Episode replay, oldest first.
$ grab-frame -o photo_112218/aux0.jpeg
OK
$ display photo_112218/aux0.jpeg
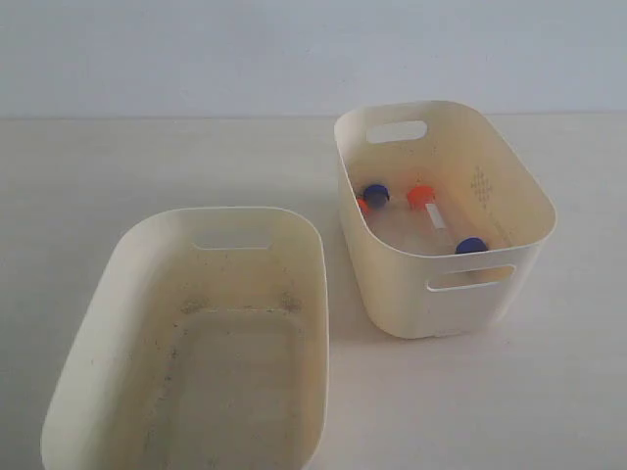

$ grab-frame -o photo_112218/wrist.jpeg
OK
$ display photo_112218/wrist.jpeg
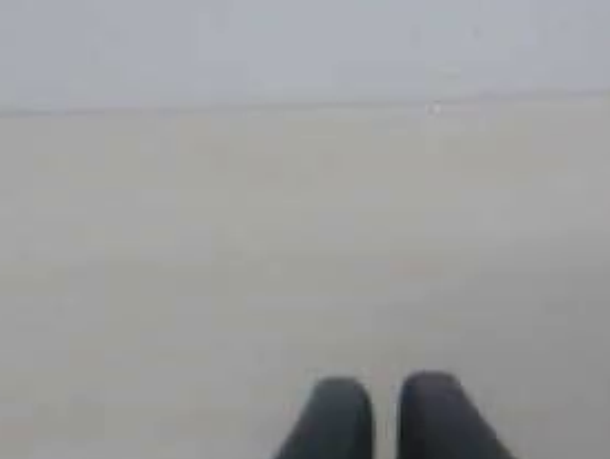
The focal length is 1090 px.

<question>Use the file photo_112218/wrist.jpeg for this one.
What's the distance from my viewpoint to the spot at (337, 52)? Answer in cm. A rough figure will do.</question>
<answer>68</answer>
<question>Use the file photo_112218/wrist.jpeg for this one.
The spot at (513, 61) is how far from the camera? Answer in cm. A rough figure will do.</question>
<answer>68</answer>
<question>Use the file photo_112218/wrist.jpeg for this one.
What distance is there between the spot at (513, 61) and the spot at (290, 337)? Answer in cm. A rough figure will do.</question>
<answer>29</answer>
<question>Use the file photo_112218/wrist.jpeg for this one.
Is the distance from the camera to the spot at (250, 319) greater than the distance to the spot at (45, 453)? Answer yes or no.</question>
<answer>Yes.</answer>
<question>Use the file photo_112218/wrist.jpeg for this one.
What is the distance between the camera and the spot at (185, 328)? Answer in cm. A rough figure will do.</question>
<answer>49</answer>
